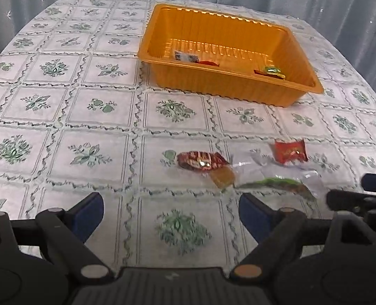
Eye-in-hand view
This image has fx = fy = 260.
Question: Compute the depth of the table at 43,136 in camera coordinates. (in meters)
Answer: 0.287 meters

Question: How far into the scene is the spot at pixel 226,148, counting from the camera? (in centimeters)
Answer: 32.4 centimeters

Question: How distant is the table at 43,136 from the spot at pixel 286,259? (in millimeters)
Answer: 302 millimeters

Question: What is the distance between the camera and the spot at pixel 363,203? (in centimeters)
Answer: 17.1 centimeters

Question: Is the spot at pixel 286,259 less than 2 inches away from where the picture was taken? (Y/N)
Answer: N

